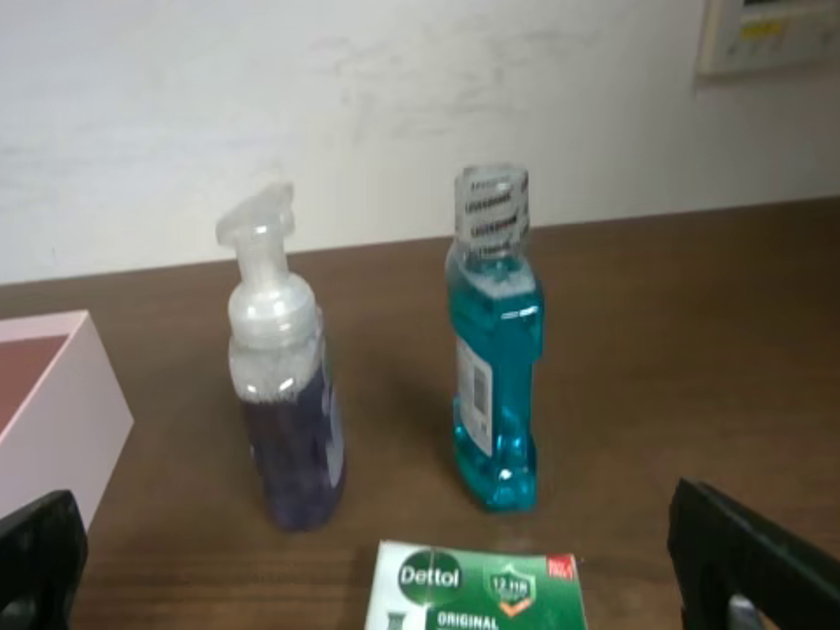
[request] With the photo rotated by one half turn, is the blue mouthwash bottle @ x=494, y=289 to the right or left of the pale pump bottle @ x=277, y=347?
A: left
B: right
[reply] A
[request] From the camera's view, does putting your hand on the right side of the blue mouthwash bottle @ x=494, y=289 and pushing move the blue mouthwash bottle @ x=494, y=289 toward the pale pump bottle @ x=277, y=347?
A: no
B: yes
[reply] B
